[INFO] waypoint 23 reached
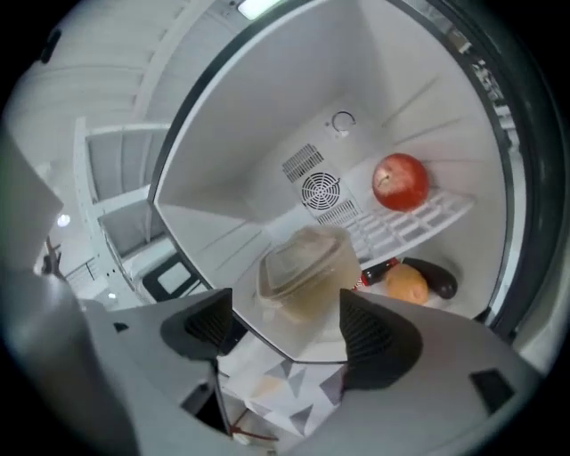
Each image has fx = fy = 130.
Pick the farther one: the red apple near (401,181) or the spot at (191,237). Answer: spot at (191,237)
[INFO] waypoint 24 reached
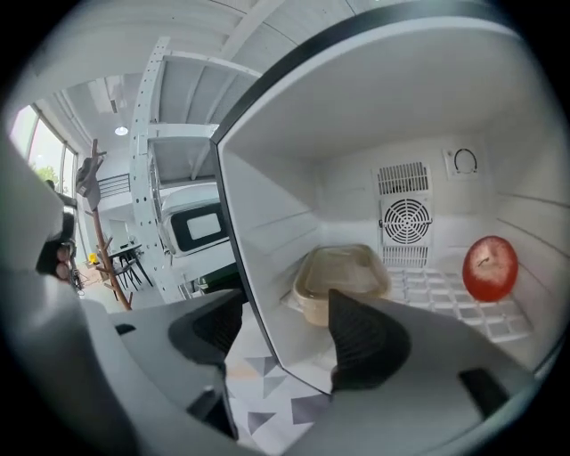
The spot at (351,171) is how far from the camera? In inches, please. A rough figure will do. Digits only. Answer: 9
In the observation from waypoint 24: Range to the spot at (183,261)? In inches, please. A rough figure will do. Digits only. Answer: 14
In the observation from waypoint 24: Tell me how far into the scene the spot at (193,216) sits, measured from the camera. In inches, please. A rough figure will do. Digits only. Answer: 18
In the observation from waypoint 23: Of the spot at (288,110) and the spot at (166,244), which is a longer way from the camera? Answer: spot at (166,244)
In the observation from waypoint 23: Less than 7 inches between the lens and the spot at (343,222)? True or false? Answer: false
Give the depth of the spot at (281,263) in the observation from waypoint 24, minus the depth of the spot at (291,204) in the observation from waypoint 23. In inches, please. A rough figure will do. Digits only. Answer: -4
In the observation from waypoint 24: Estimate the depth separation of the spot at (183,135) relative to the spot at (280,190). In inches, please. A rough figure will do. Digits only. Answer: 4
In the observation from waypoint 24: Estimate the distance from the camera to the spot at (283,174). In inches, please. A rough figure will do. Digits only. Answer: 8
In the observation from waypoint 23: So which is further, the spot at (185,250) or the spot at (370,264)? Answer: spot at (185,250)
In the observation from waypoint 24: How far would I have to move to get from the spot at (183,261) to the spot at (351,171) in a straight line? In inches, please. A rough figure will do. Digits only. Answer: 20
